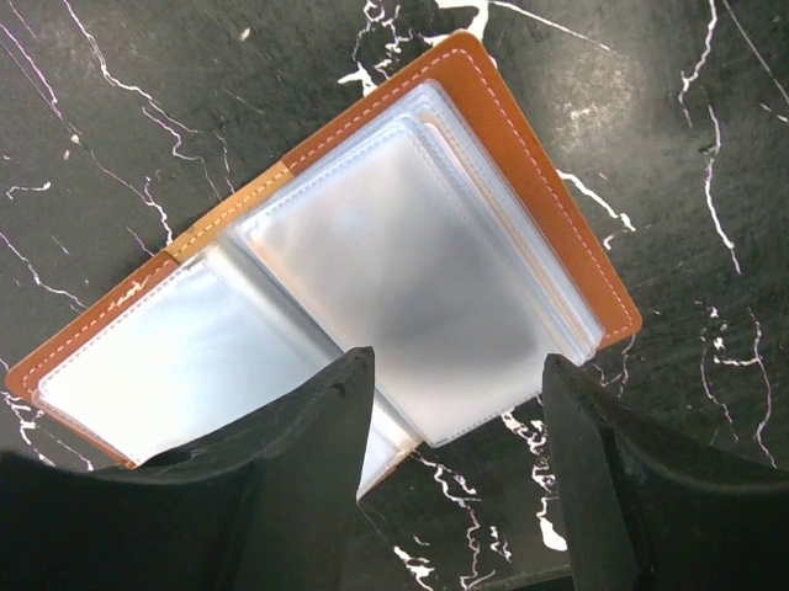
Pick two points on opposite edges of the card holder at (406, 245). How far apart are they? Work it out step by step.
True span ~ 14.9 cm
Opposite edges: (107, 452), (556, 176)
Apparent span = sqrt((556 - 107)**2 + (452 - 176)**2) = 527 px
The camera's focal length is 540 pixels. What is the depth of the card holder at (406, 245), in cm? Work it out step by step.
Depth = focal length * true span / apparent span = 540 * 14.9 / 527 = 15.3 cm
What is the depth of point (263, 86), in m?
0.131
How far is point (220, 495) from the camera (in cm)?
5.6
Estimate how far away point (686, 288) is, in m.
0.167
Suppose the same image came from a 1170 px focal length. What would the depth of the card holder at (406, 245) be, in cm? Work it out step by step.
Depth = focal length * true span / apparent span = 1170 * 14.9 / 527 = 33.1 cm
